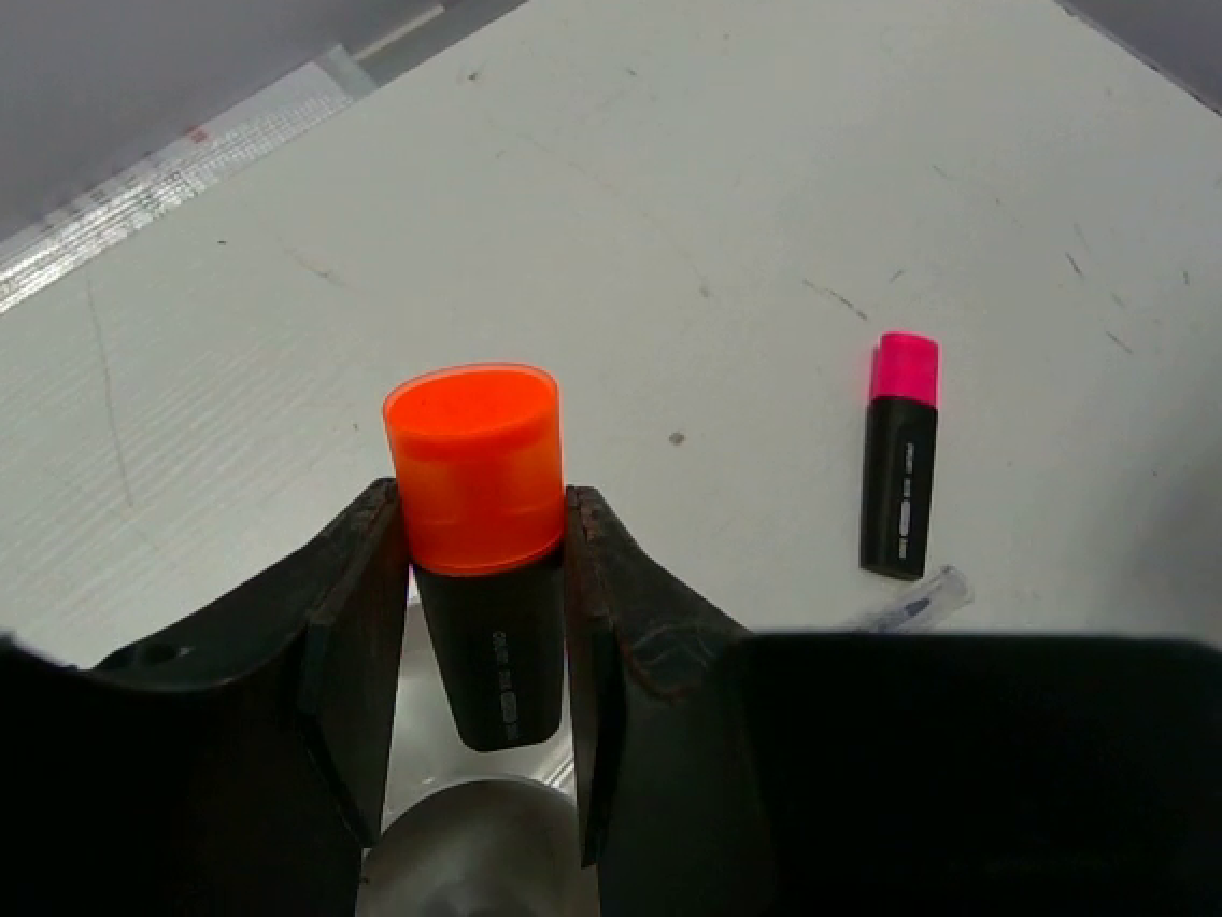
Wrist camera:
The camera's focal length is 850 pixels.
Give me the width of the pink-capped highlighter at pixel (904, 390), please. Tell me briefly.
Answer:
The width of the pink-capped highlighter at pixel (904, 390) is 1.0in.
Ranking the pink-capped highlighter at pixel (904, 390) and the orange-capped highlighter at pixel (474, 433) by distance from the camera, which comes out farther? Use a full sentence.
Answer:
Checking the pink-capped highlighter at pixel (904, 390) against the orange-capped highlighter at pixel (474, 433), the farther from the camera turns out to be the pink-capped highlighter.
